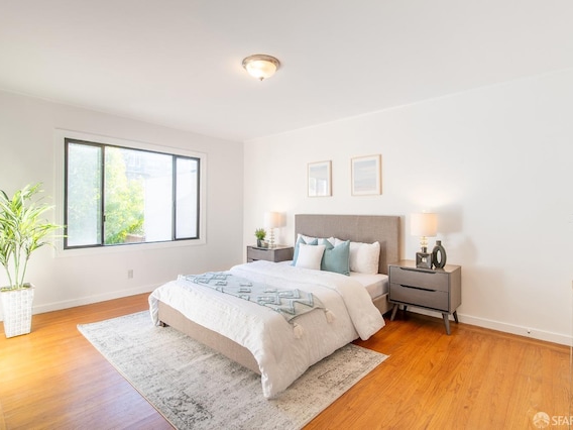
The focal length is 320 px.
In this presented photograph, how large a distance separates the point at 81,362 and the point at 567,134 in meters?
4.87

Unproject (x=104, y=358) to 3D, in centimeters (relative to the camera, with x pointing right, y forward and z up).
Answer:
(-160, 275, -126)

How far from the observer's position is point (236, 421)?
199cm

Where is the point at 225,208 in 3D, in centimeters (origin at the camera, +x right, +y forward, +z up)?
(-113, 581, 12)

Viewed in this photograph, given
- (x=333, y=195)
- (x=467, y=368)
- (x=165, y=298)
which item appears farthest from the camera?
(x=333, y=195)

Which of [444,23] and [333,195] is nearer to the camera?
[444,23]

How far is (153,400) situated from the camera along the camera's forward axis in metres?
2.19

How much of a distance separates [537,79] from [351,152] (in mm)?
2088

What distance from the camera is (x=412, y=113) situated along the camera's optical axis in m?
3.95

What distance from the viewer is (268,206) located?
5657mm

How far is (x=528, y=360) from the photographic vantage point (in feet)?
9.14

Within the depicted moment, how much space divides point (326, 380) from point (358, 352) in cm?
58

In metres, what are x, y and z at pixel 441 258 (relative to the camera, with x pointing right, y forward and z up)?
(1.66, 3.45, -0.47)

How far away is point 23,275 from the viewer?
326cm

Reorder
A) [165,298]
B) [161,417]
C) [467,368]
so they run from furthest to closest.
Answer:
[165,298], [467,368], [161,417]

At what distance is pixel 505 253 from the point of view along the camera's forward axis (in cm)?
337

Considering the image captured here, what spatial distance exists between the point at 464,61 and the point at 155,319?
13.0 feet

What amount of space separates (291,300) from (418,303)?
5.31 ft

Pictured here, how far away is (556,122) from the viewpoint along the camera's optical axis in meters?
3.11

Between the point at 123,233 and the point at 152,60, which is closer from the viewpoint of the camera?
the point at 152,60

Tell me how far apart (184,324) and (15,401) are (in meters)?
1.28

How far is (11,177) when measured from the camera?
354 centimetres

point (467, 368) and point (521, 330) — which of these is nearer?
point (467, 368)
